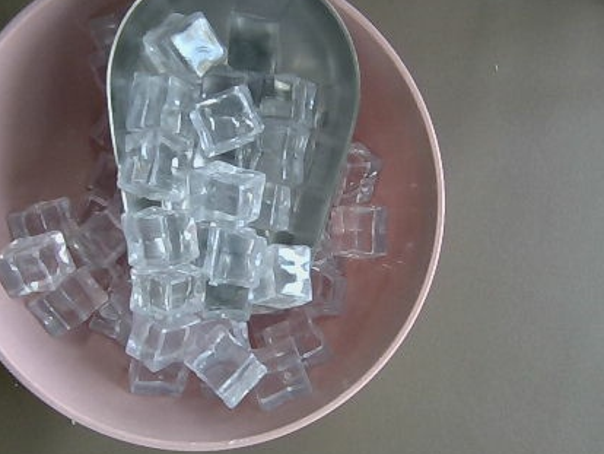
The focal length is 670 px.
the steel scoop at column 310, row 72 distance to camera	11.0 in
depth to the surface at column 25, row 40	10.4 in
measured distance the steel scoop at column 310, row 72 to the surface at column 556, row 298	8.5 in
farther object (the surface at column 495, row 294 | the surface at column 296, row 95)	the surface at column 495, row 294
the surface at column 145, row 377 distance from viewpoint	11.7 in
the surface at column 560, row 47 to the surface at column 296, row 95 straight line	7.9 in
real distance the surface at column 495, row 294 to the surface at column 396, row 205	4.4 in
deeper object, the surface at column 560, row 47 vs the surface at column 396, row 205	the surface at column 560, row 47
